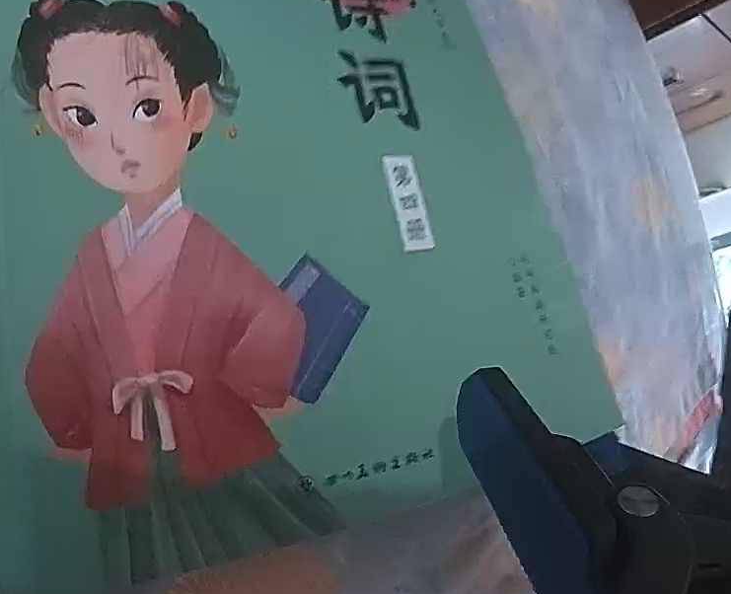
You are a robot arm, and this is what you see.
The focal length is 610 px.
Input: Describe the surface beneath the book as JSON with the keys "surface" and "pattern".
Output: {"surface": "cloth-like covering", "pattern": "mottled grey with orange patches"}
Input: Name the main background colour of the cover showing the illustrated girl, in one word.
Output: Green
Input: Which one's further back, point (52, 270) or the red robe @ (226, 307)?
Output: red robe @ (226, 307)
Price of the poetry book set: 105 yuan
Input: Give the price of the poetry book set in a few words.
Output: 105 yuan
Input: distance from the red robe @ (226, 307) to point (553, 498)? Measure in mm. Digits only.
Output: 74
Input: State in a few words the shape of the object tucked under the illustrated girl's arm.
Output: Rectangular
